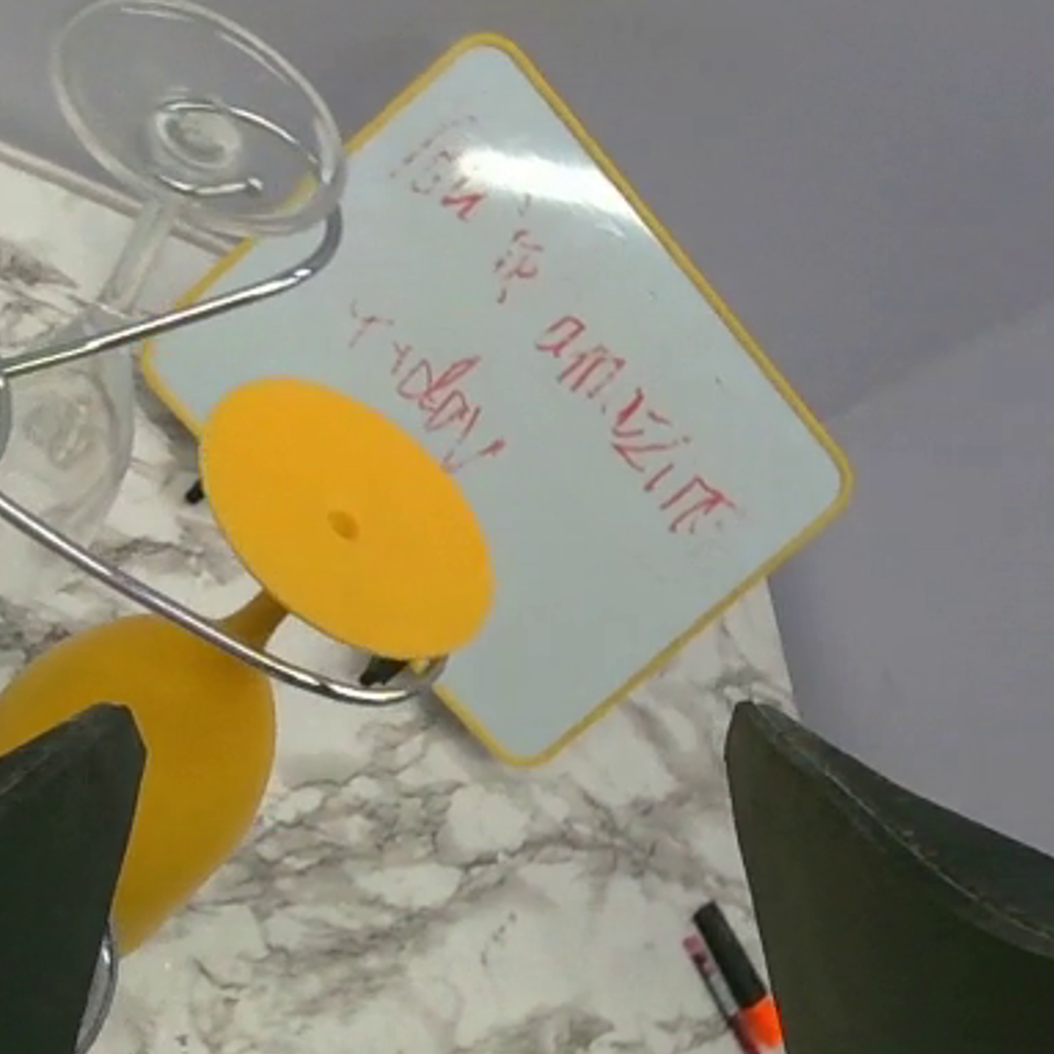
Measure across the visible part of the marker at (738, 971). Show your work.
True size ≈ 10.8 cm
Opposite edges: (705, 904), (776, 1047)
Apparent size = √((776 - 705)² + (1047 - 904)²) = 160 px
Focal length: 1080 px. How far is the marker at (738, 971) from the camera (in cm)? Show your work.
Depth = focal length · true size / apparent size = 1080 · 10.8 / 160 = 72.9 cm
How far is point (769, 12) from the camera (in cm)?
62.0
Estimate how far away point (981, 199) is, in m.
0.784
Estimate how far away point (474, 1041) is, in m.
0.609
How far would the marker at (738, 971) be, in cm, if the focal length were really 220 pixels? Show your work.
Depth = focal length · true size / apparent size = 220 · 10.8 / 160 = 14.8 cm
